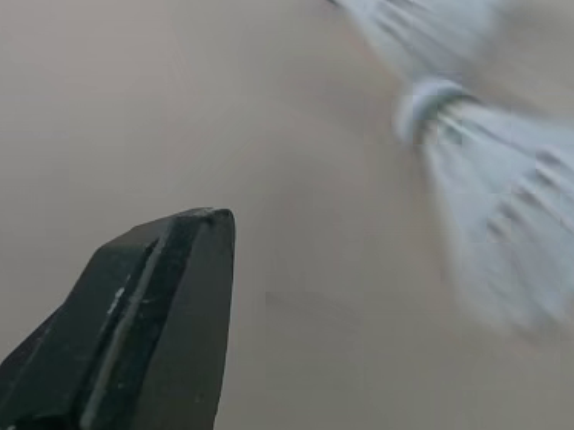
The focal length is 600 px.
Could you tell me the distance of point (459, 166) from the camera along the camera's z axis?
159 millimetres

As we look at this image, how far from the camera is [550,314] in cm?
14.0

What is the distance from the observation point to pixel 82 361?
63 millimetres

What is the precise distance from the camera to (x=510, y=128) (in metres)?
0.16

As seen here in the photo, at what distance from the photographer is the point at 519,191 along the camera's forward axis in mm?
149

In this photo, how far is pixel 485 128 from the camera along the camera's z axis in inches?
6.20
